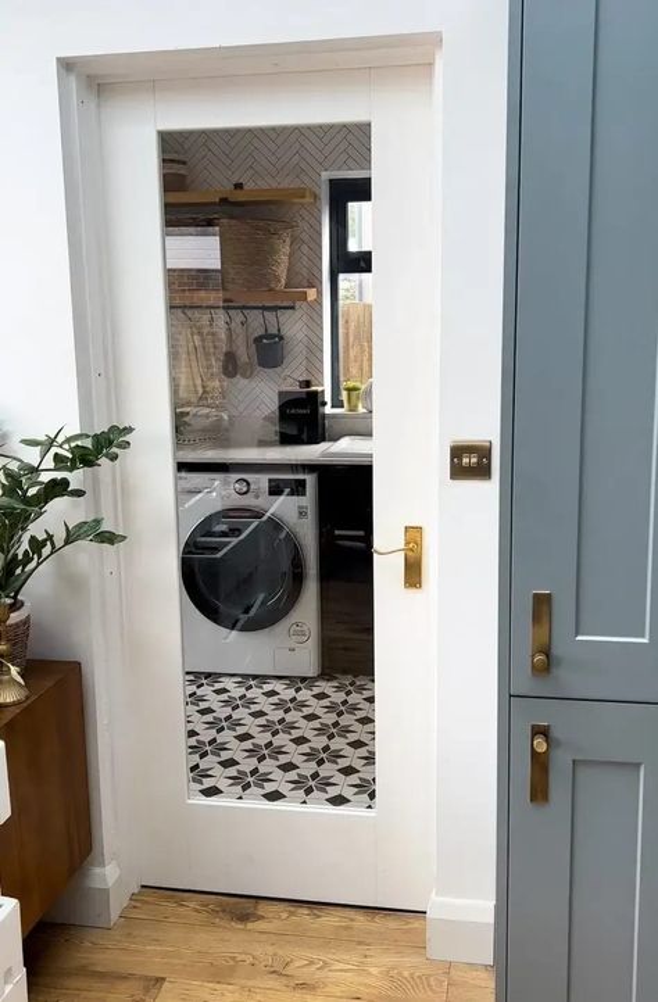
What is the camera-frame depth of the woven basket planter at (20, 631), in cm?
219.7
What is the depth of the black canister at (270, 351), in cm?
238.3
